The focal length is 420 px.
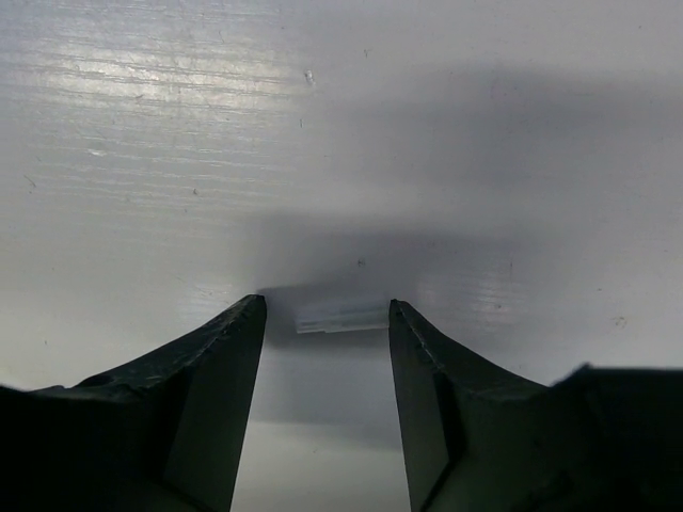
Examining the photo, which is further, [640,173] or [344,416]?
[344,416]

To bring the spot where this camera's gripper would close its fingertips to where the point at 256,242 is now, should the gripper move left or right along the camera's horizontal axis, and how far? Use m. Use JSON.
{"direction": "left", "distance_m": 0.023}

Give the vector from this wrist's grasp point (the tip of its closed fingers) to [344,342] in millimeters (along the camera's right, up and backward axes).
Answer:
(7, -15, -8)

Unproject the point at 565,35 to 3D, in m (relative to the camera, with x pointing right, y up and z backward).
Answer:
(0.068, 0.068, -0.126)

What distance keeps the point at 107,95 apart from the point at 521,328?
16.2 centimetres

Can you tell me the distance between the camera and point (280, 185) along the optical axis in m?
0.139

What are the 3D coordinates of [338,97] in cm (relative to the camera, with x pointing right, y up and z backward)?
(-0.1, 5.1, -13.0)

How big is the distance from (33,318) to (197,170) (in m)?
0.085

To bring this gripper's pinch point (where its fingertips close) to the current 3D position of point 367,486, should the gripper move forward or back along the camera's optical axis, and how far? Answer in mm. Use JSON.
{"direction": "forward", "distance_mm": 31}

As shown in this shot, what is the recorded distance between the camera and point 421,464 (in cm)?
8.5

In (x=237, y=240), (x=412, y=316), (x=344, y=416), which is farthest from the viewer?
(x=344, y=416)

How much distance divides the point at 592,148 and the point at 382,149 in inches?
2.74

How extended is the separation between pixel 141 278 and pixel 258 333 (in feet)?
0.158

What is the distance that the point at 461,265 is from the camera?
14.9cm

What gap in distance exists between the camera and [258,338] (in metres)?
0.138

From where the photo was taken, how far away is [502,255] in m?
0.148

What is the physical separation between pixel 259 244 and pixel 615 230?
0.408ft

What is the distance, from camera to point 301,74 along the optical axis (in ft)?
0.420

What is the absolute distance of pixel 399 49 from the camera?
4.98 inches

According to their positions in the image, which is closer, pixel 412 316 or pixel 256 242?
pixel 412 316

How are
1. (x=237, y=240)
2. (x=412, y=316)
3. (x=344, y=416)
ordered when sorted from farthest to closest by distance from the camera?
(x=344, y=416)
(x=237, y=240)
(x=412, y=316)

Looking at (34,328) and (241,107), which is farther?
(34,328)

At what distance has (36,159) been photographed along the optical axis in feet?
0.441

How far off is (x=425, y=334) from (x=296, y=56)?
9.0cm

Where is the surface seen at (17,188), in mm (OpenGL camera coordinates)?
(-107, 24, -137)

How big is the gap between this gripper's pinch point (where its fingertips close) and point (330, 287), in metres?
0.007

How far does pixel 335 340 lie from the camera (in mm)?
157
